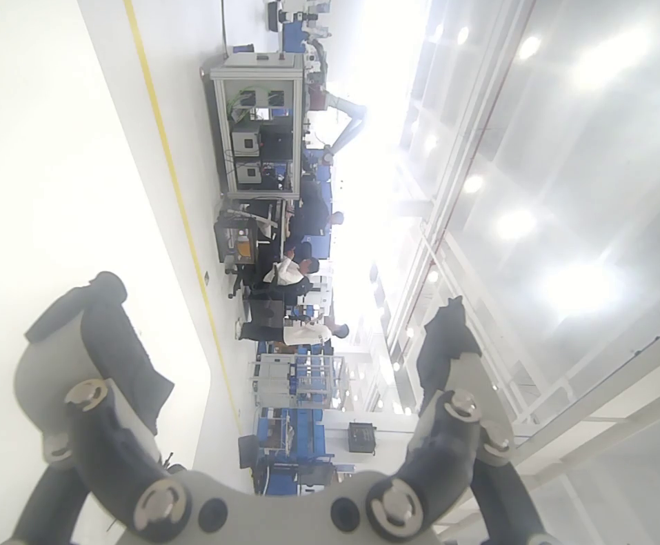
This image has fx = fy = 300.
(1) What distance is there between the surface at (x=270, y=57) and the surface at (x=228, y=247) in meters? Answer in a sentence.
Solution: Taking depth into account, the surface at (x=270, y=57) and the surface at (x=228, y=247) are 1.89 meters apart.
(2) What's the camera's distance to the surface at (x=228, y=247) in meters? Answer in a sentence.
Solution: The scene depth at the surface at (x=228, y=247) is 3.28 meters.
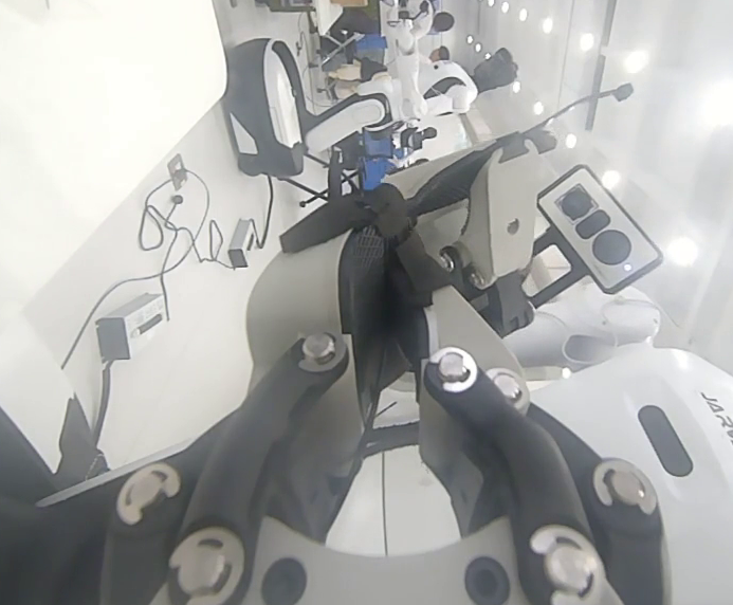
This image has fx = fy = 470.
(3) What distance is there between the surface at (x=408, y=272) and the surface at (x=264, y=161) in meters? Answer in a sentence.
Solution: Taking depth into account, the surface at (x=408, y=272) and the surface at (x=264, y=161) are 2.60 meters apart.
(4) What's the camera's distance to the surface at (x=67, y=519) in meters? Answer in a sentence.
Solution: The scene depth at the surface at (x=67, y=519) is 0.74 meters.
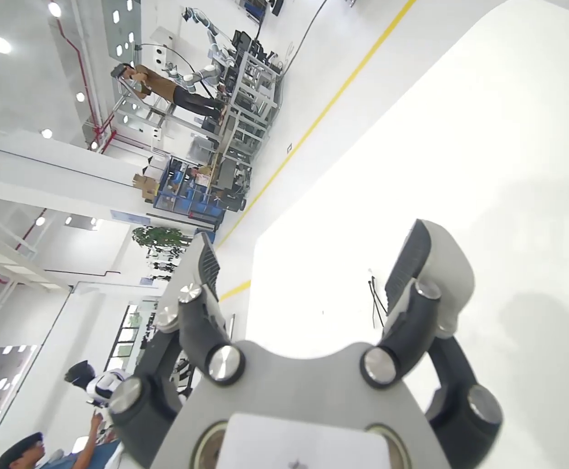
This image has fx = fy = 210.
(5) What distance is there between the surface at (x=383, y=133) and the surface at (x=406, y=431) in meters? Answer in a sentence.
Solution: Taking depth into account, the surface at (x=383, y=133) and the surface at (x=406, y=431) are 0.48 meters apart.
(6) What's the camera's distance to the surface at (x=187, y=68) in meters? Answer in a sentence.
Solution: The scene depth at the surface at (x=187, y=68) is 3.65 meters.
